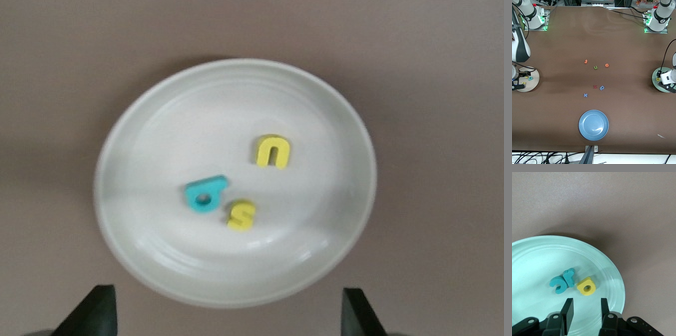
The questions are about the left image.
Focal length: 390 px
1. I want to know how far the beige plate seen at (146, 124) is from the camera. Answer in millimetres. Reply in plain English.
Relative to the camera, the beige plate seen at (146, 124) sits at a depth of 257 millimeters.
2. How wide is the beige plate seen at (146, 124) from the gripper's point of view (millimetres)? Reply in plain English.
The breadth of the beige plate seen at (146, 124) is about 196 millimeters.
